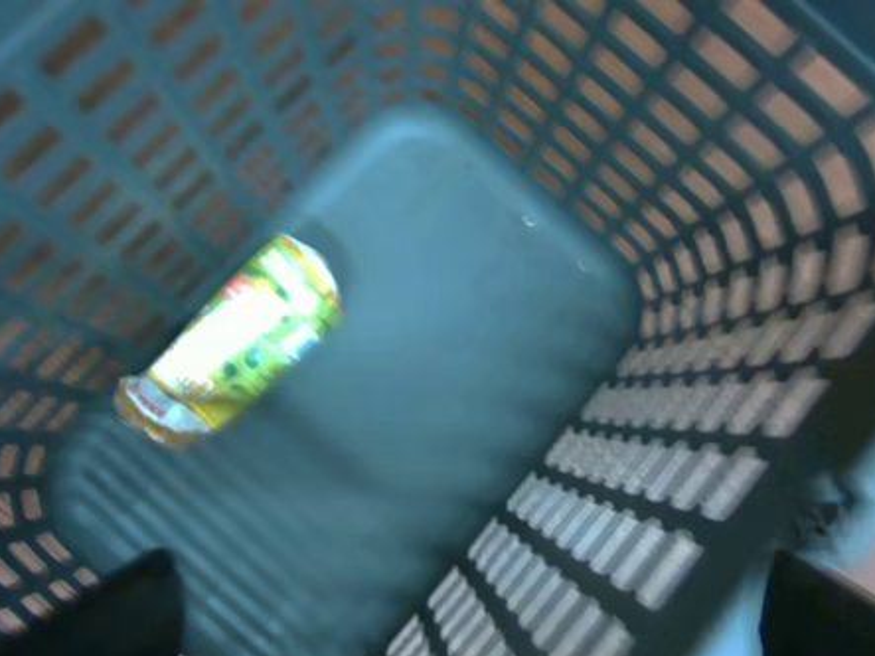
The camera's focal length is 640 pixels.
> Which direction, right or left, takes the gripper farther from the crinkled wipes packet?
Right
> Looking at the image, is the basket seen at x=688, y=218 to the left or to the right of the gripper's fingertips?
Right
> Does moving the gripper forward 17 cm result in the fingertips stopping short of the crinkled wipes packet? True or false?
True
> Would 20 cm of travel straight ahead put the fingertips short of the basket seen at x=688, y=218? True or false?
True
